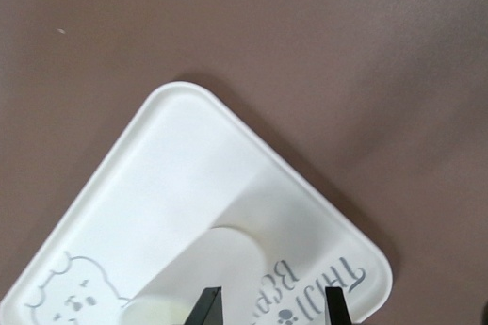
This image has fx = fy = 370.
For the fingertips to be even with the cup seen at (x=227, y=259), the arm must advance 7.9 centimeters.
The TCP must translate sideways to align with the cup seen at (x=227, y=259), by 3.4 centimeters to the left.
